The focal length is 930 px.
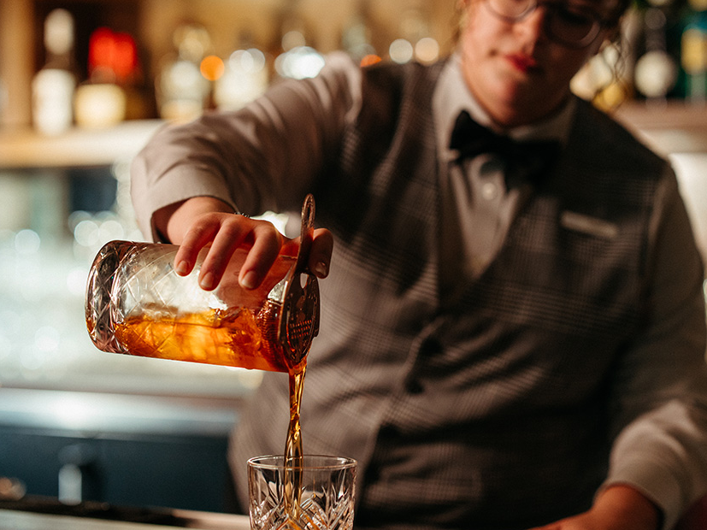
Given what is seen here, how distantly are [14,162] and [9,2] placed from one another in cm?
49

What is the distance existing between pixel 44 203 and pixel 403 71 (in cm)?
215

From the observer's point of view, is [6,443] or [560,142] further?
[6,443]

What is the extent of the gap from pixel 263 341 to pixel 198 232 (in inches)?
3.9

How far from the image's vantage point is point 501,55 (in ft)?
4.06

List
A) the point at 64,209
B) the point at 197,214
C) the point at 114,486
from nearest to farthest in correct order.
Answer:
the point at 197,214 → the point at 114,486 → the point at 64,209

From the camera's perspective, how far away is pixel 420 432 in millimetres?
1296

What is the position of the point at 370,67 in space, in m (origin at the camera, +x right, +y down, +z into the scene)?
(0.03, -0.29, 1.37)

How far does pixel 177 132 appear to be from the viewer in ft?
3.43

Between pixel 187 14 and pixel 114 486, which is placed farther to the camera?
pixel 187 14

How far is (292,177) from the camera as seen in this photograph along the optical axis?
4.07ft

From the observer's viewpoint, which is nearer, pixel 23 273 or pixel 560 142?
pixel 560 142

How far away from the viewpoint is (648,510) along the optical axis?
109cm

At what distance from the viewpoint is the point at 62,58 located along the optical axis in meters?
2.94

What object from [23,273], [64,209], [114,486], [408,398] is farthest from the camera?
[64,209]

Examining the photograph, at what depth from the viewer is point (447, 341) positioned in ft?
4.29

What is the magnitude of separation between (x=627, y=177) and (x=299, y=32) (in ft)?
5.39

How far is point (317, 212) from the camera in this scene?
1.35 metres

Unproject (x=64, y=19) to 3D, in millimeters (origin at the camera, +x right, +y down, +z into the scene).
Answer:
(-900, -765, 2879)

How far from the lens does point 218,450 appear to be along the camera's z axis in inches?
87.1

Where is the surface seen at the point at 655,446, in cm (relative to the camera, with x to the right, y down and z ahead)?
(38, 23, 116)

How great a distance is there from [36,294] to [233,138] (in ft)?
5.99

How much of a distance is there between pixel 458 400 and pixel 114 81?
1.96 m
